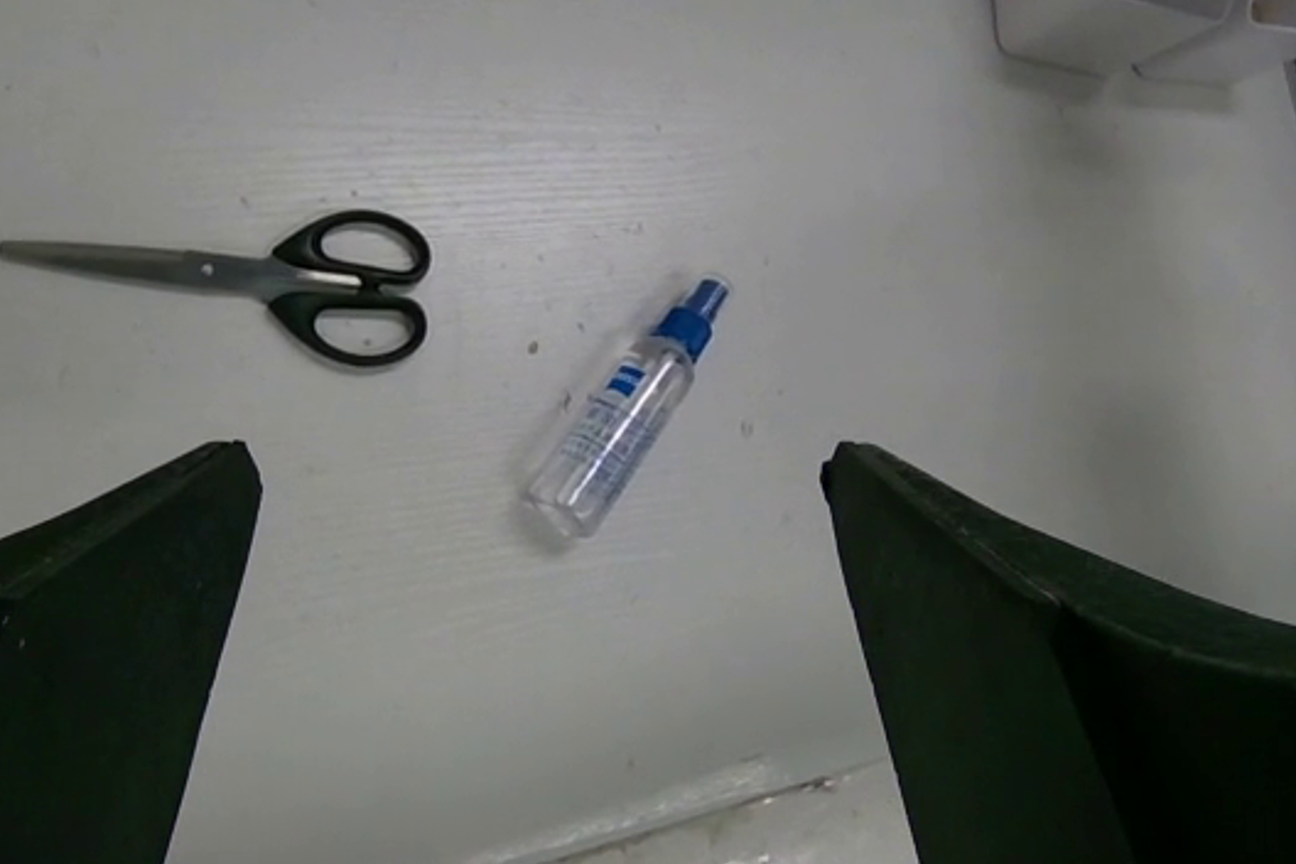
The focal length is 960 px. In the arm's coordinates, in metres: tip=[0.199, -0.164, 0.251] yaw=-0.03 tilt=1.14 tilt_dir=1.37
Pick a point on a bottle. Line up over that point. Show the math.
Bottle: at (624, 413)
Spot straight below the gripper: (339, 529)
Error right in the image ≈ 0.109 m
Error up in the image ≈ 0.047 m
Image right, in the arm's axes = (cos(yaw), sin(yaw)) = (cos(-0.03), sin(-0.03)) = (1.000, -0.030)
Image up, in the arm's axes = (-sin(yaw), cos(yaw)) = (0.030, 1.000)
Move = error right * image right + error up * image up = 0.109 * (1.000, -0.030) + 0.047 * (0.030, 1.000) = (0.110, 0.044) m
Goal = tip + move = (0.199, -0.164) + (0.110, 0.044) = (0.309, -0.120) m
Length of the move = sqrt(0.110^2 + 0.044^2) = 0.118 m
Lined up already (within 0.02 m)? 0.118 >= 0.02, so no
